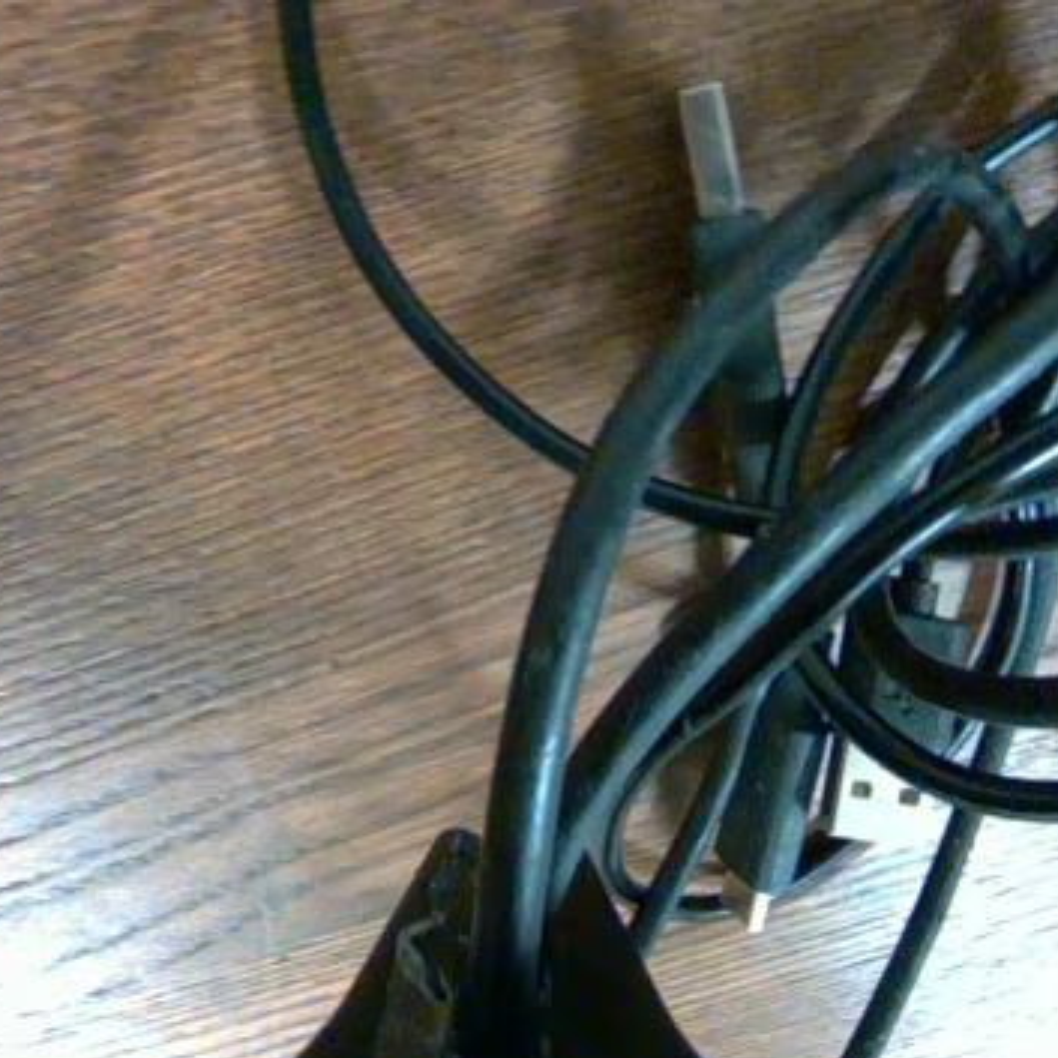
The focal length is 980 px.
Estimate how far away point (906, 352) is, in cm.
12.0
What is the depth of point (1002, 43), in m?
0.11
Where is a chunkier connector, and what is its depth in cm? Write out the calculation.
Position in the image: (699, 103)
Edge pixels: (698, 84), (723, 213)
Apparent span = sqrt((723 - 698)**2 + (213 - 84)**2) = 131 px
Real span ~ 1.4 cm
Distance from the camera = focal length * real span / apparent span = 980 * 1.4 / 131 = 10.5 cm
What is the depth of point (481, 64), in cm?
10.4
